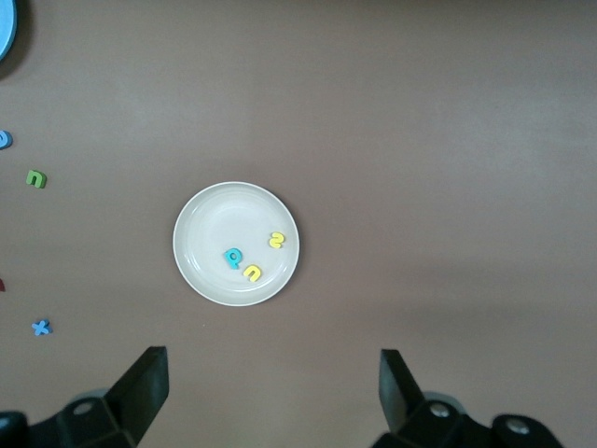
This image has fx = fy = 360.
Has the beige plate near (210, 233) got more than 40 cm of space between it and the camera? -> yes
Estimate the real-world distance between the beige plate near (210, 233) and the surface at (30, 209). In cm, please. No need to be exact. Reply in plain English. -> The 3D distance between the beige plate near (210, 233) and the surface at (30, 209) comes to 30 cm.
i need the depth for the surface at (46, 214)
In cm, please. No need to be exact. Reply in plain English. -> Along the camera's viewing axis, the surface at (46, 214) is 59 cm out.
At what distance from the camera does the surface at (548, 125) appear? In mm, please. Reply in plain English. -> The camera is separated from the surface at (548, 125) by 552 mm.
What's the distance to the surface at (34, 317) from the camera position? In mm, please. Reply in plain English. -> The camera is separated from the surface at (34, 317) by 616 mm.
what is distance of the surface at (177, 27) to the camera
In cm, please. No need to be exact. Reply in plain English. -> From where the picture was taken, the surface at (177, 27) is about 54 cm away.
